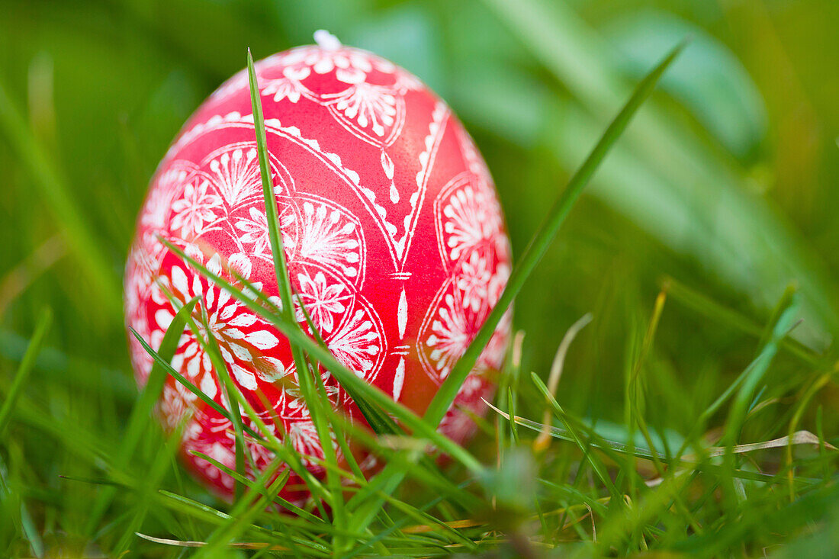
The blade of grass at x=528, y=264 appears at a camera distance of 3.8 inches.
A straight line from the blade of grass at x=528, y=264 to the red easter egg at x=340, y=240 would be 0.9 inches long.
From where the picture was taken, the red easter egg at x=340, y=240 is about 4.0 inches away.
